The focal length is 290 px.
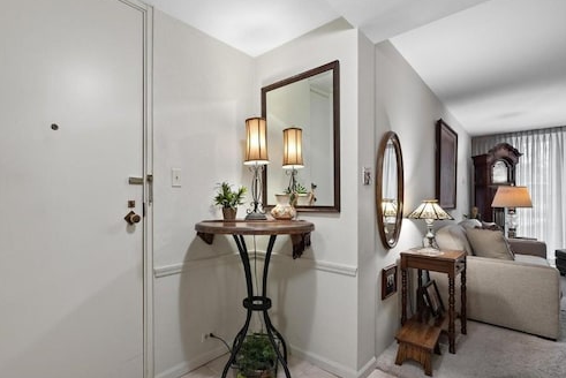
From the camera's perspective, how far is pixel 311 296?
6.75 ft

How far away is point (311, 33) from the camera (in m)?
2.15

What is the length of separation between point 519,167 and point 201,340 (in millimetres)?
6192

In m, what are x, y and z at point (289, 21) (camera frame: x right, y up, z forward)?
(0.03, 1.11, 2.03)

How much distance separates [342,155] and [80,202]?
1568 millimetres

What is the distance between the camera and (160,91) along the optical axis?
5.90 ft

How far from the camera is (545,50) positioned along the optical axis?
2710 mm

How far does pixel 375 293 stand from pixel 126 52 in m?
2.21

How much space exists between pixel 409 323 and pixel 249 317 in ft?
4.32

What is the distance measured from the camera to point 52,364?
1.30 metres

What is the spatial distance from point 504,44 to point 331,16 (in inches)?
61.7

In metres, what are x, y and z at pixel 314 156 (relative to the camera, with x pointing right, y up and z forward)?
(0.21, 0.23, 2.16)

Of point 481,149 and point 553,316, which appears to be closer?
point 553,316

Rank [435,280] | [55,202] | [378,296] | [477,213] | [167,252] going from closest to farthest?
[55,202] < [167,252] < [378,296] < [435,280] < [477,213]

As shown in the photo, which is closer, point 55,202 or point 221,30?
point 55,202

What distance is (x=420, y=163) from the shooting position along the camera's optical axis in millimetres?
3113

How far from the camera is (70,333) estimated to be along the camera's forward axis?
54.0 inches

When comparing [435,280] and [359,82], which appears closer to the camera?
[359,82]

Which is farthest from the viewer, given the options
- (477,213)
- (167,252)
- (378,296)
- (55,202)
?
(477,213)

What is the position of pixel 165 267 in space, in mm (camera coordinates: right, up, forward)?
(-747, -499, 1762)

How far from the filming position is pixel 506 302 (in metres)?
2.67

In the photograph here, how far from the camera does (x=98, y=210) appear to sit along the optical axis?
4.93 ft

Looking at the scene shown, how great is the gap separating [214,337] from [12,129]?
1.71m
